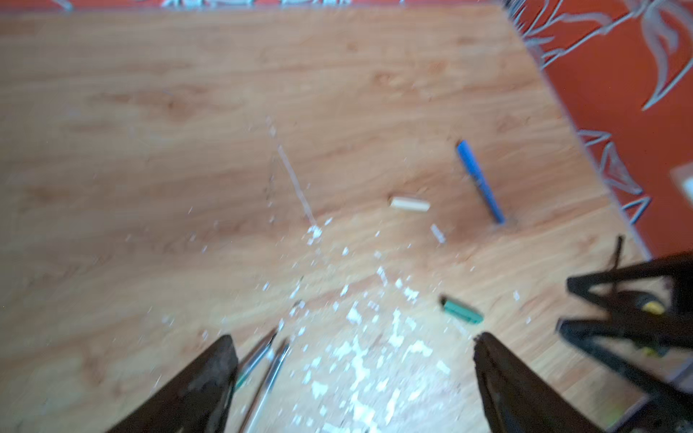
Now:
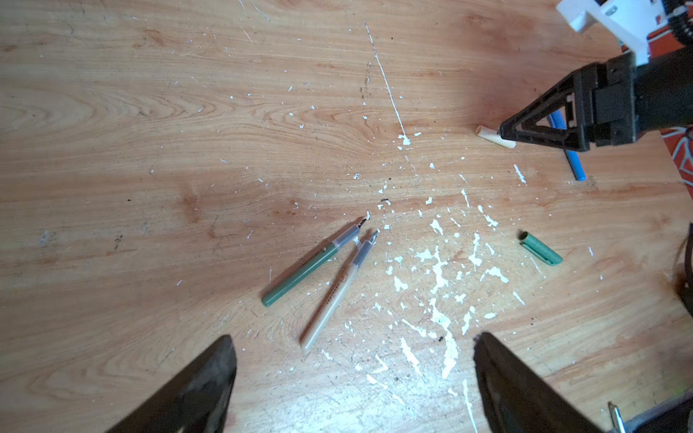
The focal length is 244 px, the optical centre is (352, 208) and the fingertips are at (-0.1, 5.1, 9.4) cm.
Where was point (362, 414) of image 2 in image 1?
out of view
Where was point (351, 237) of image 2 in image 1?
[263, 355]
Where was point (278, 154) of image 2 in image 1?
[182, 286]
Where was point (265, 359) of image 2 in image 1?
out of view
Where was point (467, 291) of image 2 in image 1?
[389, 375]
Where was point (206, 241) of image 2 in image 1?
[113, 401]
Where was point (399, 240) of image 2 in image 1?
[315, 342]
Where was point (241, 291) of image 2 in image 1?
out of view
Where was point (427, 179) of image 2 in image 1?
[341, 268]
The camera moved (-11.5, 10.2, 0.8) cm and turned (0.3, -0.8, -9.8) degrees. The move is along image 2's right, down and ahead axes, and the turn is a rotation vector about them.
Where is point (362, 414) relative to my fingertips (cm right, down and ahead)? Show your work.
In image 1: out of view, so can't triangulate
Estimated depth ≈ 21.8 cm
Right of the camera ≈ 0.9 cm
Down from the camera ≈ 17.3 cm
From the fingertips = (right, down, depth) - fingertips = (0.9, 17.3, 21.8) - (-0.1, 5.1, 9.4) = (1.0, 12.2, 12.4) cm
Between the fingers? no
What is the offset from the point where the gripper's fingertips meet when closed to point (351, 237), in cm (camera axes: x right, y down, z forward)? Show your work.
In image 1: (263, 355)
Lens distortion: small
Without the rotation = (263, 355) rotated by (-0.3, 0.8, 9.8) degrees = (243, 339)
Disparity in x = 243 - 351 = -108 px
Pixels from centre = 243 - 352 = -109 px
Depth = (focal length * move right - pixels from centre * move ahead) / disparity = (244 * (-11.5) - (-109) * 0.8) / (-108) = (-2806 - (-87.2)) / (-108) = -2718.8 / (-108) = 25.2 cm
Right of the camera = (x - centre x) * depth / focal length = (351 - 352) * 25.2 / 244 = -0.1 cm
Down from the camera = (y - centre y) * depth / focal length = (237 - 208) * 25.2 / 244 = 3.0 cm
From the fingertips = (right, down, depth) - fingertips = (-0.1, 3.0, 25.2) - (-0.1, 5.1, 9.4) = (0.0, -2.1, 15.8) cm
Between the fingers? no
